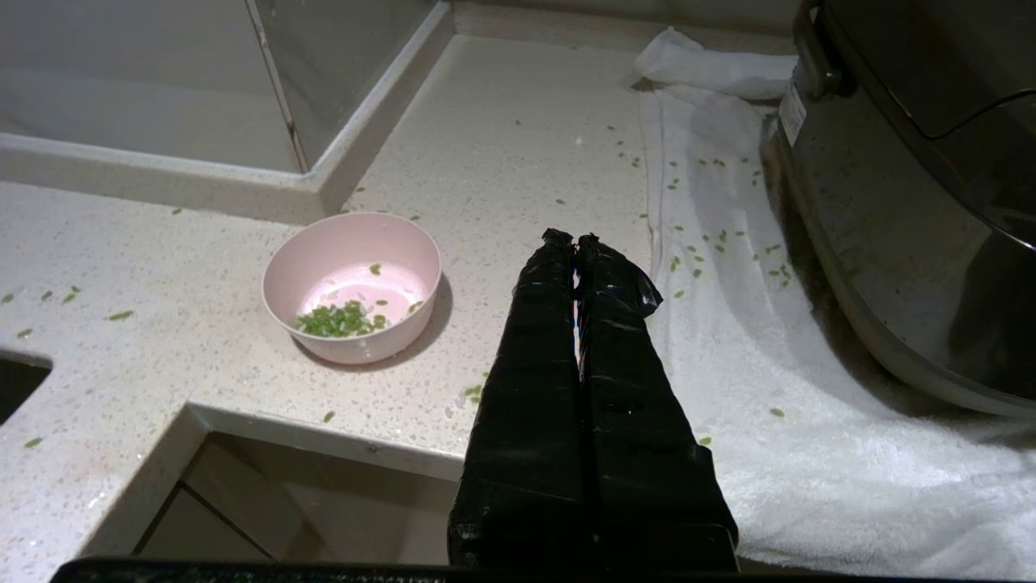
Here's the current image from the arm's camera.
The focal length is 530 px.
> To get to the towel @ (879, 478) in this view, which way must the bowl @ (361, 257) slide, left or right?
Right
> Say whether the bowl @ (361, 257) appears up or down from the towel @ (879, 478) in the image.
Up
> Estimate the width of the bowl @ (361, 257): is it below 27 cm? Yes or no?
Yes
